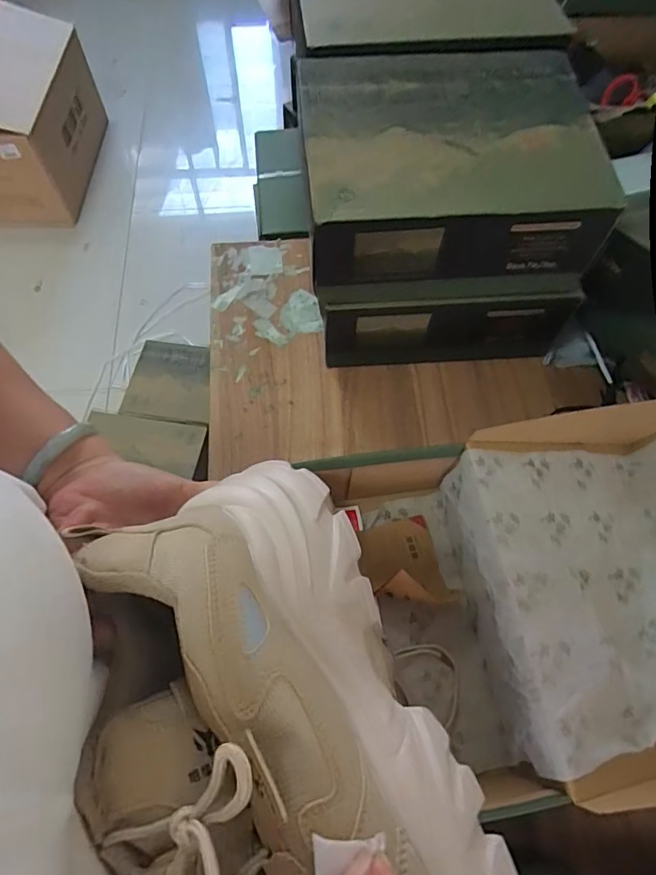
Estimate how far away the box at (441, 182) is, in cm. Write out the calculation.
Endpoints: (305, 172), (616, 172)
Physical size ≈ 36.9 cm
Size in the image = 616 − 305 = 311 px
Focal length ≈ 510 px
Distance from the camera = focal length × physical size ÷ size in the image = 510 × 36.9 ÷ 311 = 60.5 cm
